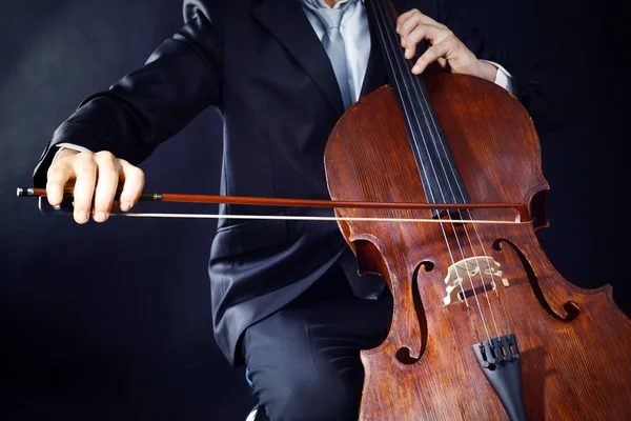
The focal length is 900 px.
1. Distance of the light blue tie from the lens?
approx. 1.42 m
